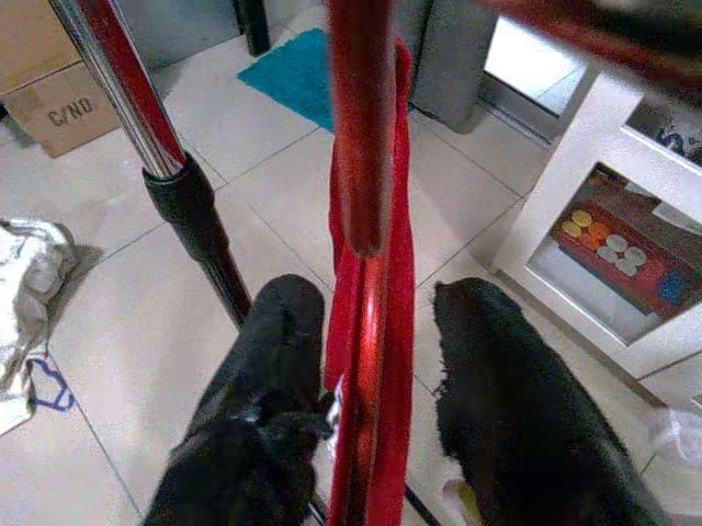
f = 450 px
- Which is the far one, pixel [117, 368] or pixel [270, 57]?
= pixel [270, 57]
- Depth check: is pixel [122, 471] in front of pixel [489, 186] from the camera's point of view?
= Yes.
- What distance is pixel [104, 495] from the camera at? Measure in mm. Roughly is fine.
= 801
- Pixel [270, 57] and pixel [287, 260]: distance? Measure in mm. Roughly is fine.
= 693
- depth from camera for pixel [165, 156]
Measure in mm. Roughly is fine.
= 214
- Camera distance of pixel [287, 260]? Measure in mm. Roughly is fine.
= 1012
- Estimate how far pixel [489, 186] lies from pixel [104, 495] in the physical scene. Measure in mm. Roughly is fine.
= 1044
